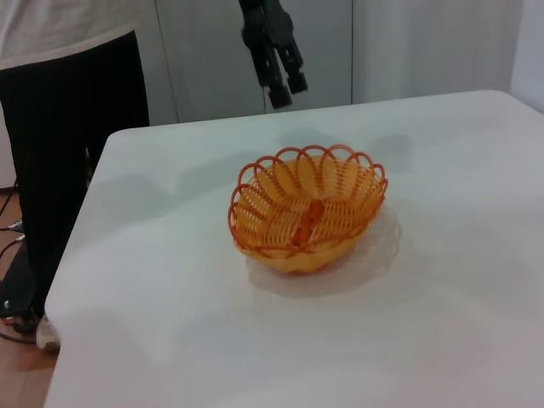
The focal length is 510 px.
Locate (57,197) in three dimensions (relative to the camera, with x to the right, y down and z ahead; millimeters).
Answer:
(-501, -18, 1181)

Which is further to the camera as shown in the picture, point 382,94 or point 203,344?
point 382,94

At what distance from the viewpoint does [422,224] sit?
522 millimetres

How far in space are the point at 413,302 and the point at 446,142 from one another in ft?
1.041

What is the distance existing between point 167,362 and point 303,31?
1570mm

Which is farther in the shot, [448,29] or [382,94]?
[382,94]

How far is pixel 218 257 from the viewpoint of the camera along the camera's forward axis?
0.501 m

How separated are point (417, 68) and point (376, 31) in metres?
0.290

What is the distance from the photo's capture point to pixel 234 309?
0.437m

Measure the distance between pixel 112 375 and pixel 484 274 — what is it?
31.7 centimetres

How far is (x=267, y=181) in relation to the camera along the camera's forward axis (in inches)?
21.69

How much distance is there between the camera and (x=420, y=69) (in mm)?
1231

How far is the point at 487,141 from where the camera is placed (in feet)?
2.218

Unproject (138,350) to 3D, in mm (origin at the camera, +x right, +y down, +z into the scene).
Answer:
(-109, 113, 405)

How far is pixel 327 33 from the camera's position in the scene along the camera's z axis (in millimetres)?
1793

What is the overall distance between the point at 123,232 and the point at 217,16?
1.507m

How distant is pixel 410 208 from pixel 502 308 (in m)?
0.157

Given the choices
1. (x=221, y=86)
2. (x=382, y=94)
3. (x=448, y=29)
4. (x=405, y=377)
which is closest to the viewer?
(x=405, y=377)

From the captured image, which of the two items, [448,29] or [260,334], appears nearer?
[260,334]

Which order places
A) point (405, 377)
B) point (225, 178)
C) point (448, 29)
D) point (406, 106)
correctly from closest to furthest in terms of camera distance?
point (405, 377) < point (225, 178) < point (406, 106) < point (448, 29)

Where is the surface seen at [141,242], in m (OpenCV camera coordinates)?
(-0.140, 0.038, 0.530)

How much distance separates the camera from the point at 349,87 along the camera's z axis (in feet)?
6.227

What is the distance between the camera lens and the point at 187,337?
0.413 metres
